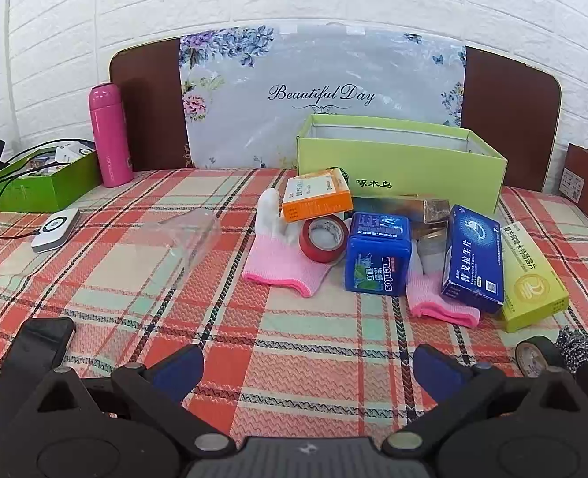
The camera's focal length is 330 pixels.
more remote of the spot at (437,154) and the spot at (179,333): the spot at (437,154)
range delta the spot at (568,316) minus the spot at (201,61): -25 centimeters
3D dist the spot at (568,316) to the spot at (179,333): 38 centimeters
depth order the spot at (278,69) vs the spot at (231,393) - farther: the spot at (278,69)
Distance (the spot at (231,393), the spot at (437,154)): 35 centimeters
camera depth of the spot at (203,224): 39 centimeters
